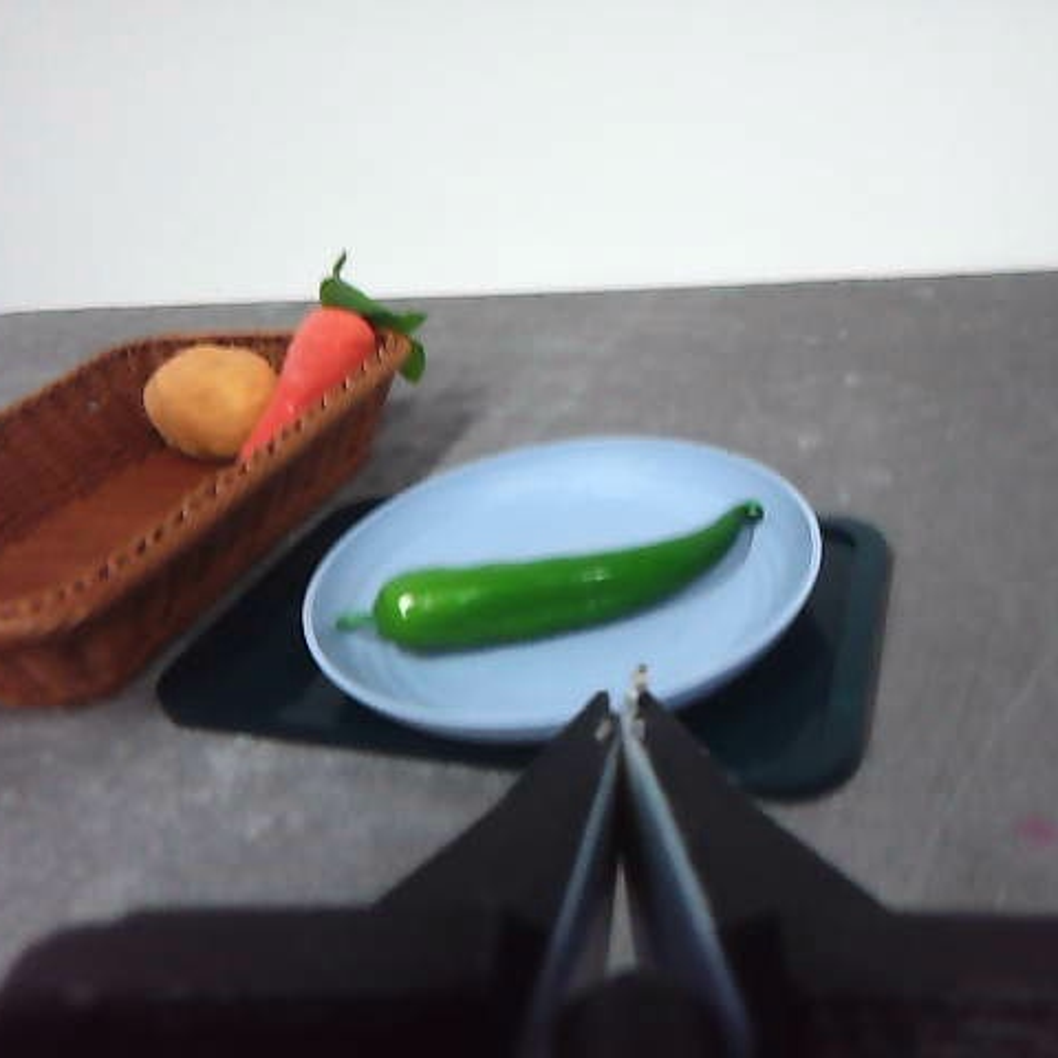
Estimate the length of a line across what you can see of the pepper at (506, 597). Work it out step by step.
Actual size ≈ 15.3 cm
Endpoints: (341, 631), (728, 553)
Size in the image = √((728 − 341)² + (631 − 553)²) = 395 px
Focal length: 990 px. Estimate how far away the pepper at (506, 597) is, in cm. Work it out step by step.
Distance = focal length × actual size ÷ size in the image = 990 × 15.3 ÷ 395 = 38.3 cm
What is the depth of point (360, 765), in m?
0.343
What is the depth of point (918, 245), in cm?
70.5
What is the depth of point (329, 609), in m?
0.386
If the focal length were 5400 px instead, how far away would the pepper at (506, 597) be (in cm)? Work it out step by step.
Distance = focal length × actual size ÷ size in the image = 5400 × 15.3 ÷ 395 = 209.2 cm
